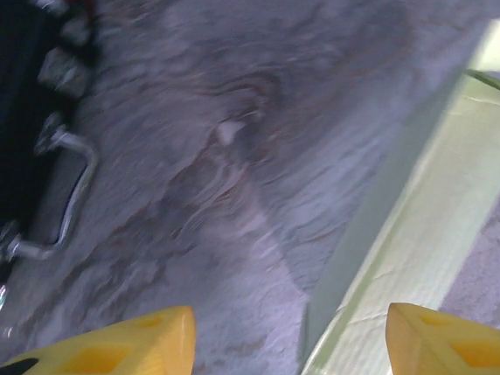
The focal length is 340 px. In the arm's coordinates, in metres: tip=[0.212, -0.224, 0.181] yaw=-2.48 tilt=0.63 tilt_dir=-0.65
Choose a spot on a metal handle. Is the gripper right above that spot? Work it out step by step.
Metal handle: at (55, 136)
Where the gripper would land: (329, 279)
Offset right in the picture ≈ -0.218 m
Offset up in the picture ≈ 0.111 m
Picture right, in the arm's axes = (cos(yaw), sin(yaw)) = (cos(-2.48), sin(-2.48)) = (-0.789, -0.614)
Picture up, in the arm's axes = (-sin(yaw), cos(yaw)) = (0.614, -0.789)
Move = offset right * picture right + offset up * picture up = -0.218 * (-0.789, -0.614) + 0.111 * (0.614, -0.789) = (0.240, 0.046) m
New position = tip + move = (0.212, -0.224) + (0.240, 0.046) = (0.452, -0.178) m
Distance to move = sqrt(0.240^2 + 0.046^2) = 0.244 m
Lined up (within 0.02 m)? 0.244 >= 0.02, so no
